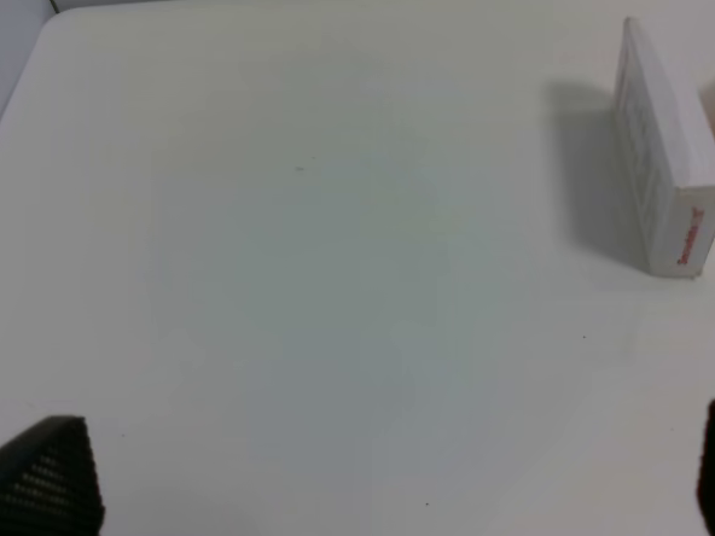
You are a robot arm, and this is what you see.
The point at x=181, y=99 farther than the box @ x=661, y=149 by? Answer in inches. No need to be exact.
about 7 inches
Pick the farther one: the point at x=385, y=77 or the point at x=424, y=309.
the point at x=385, y=77
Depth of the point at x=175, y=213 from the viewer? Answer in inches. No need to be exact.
about 19 inches
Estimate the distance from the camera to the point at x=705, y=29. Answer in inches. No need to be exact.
about 22 inches
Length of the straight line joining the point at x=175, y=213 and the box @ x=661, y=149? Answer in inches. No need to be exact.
about 12 inches
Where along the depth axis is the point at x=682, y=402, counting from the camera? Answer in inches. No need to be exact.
about 14 inches
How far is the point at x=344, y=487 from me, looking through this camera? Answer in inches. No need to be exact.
about 14 inches
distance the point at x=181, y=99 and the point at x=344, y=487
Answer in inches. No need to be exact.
about 13 inches
